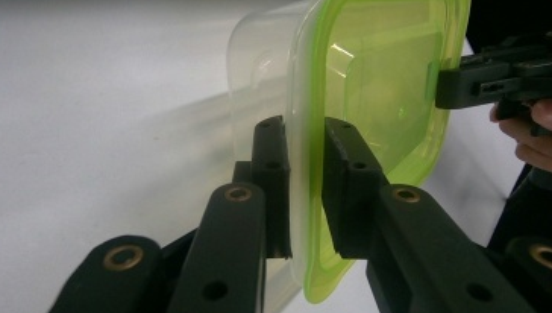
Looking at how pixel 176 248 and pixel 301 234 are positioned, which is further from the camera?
pixel 301 234

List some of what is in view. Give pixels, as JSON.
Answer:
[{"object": "green lid", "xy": [382, 63]}]

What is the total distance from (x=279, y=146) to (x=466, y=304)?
0.059 metres

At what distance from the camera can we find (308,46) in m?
0.092

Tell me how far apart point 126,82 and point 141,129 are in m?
0.021

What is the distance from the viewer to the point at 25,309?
9.9 cm

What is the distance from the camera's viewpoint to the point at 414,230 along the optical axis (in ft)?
0.207

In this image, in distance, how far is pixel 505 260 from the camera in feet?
0.201

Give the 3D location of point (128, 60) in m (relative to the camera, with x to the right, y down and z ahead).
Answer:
(-0.063, -0.041, 0.141)

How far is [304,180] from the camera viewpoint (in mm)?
101

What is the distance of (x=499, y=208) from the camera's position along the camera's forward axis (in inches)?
14.64

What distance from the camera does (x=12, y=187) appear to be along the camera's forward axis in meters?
0.105

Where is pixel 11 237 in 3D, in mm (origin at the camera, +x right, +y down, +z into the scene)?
(-81, 25, 101)

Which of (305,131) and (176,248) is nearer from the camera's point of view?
(176,248)

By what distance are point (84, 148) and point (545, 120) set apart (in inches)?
9.82

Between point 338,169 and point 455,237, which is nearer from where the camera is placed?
point 455,237

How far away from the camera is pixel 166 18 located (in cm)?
15.8

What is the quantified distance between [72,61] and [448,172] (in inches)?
12.21
